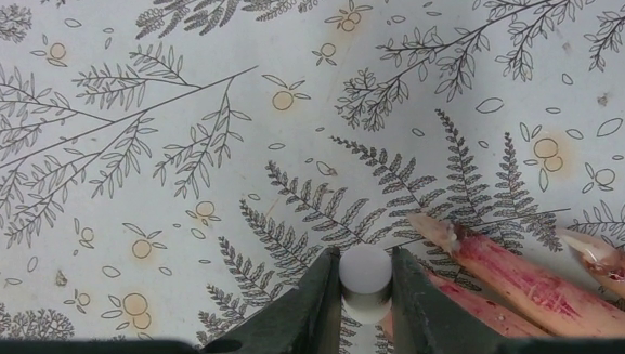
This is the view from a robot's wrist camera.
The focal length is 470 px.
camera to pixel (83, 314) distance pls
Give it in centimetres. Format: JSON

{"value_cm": 21.4}

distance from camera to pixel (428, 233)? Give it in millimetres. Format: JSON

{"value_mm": 173}

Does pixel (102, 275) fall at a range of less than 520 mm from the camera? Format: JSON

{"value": true}

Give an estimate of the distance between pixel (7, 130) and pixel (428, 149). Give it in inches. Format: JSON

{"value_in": 7.4}

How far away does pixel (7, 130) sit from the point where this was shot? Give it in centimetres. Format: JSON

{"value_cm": 22.9}

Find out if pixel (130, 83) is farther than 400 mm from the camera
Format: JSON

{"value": false}

